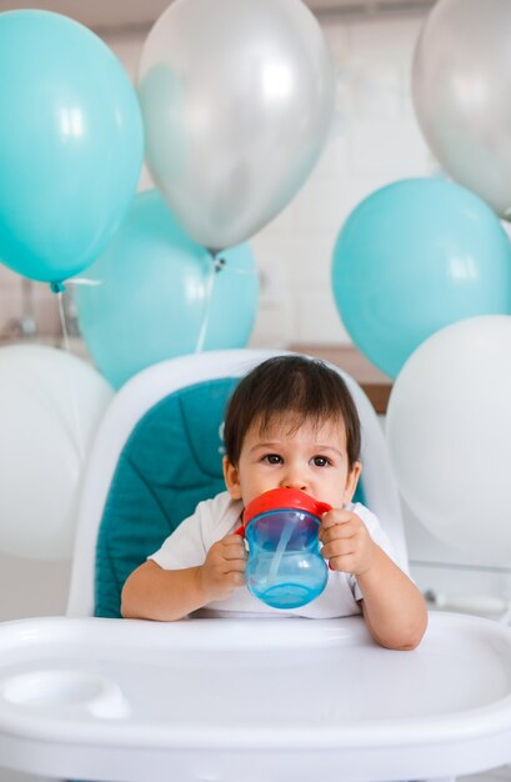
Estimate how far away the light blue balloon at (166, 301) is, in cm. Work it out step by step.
Edges: (150, 189), (150, 366)
Actual size ≈ 26.2 cm
Apparent size = 366 - 189 = 177 px
Focal length ≈ 1030 px
Depth = focal length × actual size / apparent size = 1030 × 26.2 / 177 = 152.5 cm
